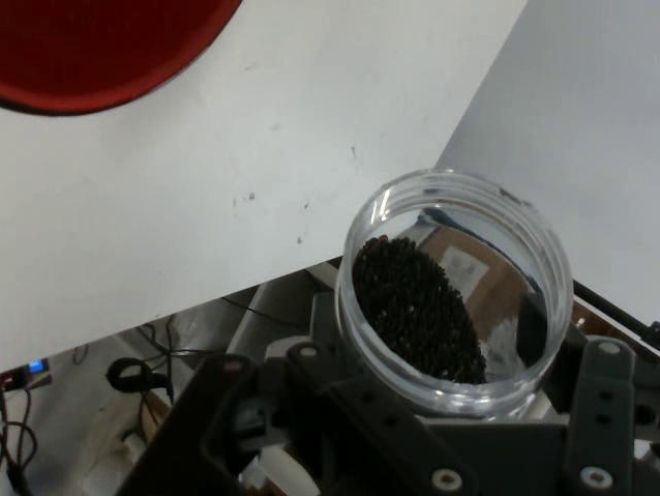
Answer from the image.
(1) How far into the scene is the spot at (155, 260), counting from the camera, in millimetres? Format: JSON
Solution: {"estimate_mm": 435}
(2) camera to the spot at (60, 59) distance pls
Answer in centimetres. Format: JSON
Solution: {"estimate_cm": 23.2}
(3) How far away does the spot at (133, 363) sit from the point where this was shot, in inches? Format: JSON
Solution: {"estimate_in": 31.1}
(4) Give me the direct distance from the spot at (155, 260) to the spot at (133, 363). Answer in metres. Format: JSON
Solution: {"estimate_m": 0.400}
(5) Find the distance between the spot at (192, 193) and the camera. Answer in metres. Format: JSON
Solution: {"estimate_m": 0.425}
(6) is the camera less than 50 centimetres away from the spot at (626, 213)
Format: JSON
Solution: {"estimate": false}
